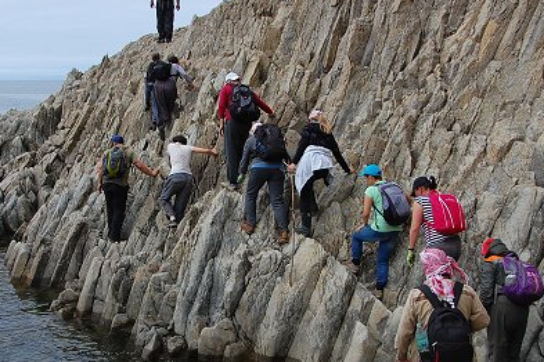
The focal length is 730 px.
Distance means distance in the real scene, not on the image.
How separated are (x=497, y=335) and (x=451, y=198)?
3534mm

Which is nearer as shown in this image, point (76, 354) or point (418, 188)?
point (418, 188)

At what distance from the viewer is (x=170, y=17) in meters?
42.1

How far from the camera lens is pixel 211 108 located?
1135 inches

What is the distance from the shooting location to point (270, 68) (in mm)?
29440

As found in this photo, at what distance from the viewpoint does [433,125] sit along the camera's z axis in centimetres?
2318

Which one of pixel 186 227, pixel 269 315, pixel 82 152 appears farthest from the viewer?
pixel 82 152

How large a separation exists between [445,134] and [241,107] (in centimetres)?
653

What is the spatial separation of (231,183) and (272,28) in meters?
8.89

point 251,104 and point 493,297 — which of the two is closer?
point 493,297

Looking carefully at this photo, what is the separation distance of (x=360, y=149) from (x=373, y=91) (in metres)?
2.78

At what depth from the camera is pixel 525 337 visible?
16535 millimetres

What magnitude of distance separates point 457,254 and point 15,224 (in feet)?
96.8

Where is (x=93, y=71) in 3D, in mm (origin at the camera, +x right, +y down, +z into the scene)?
(-11935, -7344, 48394)

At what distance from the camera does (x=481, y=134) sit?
22.0m

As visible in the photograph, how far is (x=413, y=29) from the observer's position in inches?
1042

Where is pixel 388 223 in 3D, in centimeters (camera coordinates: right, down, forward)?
(311, 114, 1964)

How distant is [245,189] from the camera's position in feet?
76.6

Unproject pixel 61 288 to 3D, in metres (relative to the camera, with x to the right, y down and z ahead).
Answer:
(-8.80, 4.48, 29.83)

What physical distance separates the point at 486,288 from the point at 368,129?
939 centimetres

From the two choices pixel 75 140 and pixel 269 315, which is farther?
pixel 75 140

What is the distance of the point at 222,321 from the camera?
21.6m

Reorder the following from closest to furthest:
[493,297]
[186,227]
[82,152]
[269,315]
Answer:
[493,297] → [269,315] → [186,227] → [82,152]
